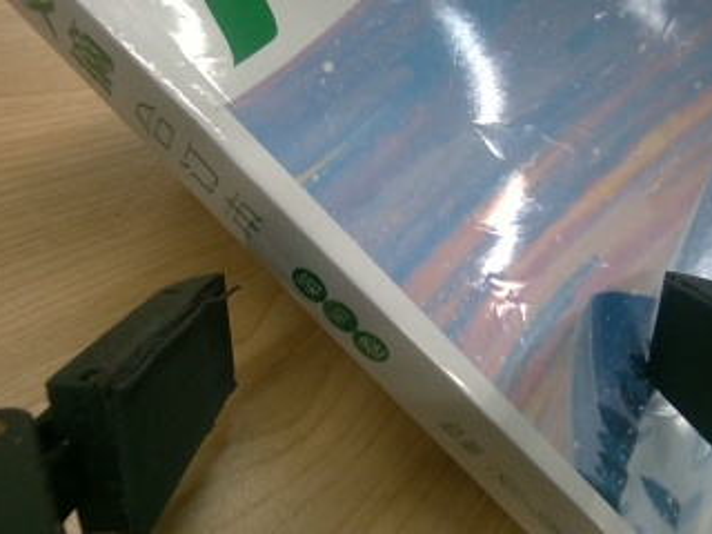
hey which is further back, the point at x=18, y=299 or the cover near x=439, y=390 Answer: The farther one is the point at x=18, y=299.
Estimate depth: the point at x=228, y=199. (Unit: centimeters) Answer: Estimated at 7.0 centimeters.
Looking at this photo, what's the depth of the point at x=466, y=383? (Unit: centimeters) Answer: Somewhere near 6.5 centimeters.
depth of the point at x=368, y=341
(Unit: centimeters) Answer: It's roughly 7.1 centimeters from the lens.
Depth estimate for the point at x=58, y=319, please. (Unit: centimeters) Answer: Approximately 11.6 centimeters.
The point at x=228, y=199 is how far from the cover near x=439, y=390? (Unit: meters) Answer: They're about 0.041 meters apart.
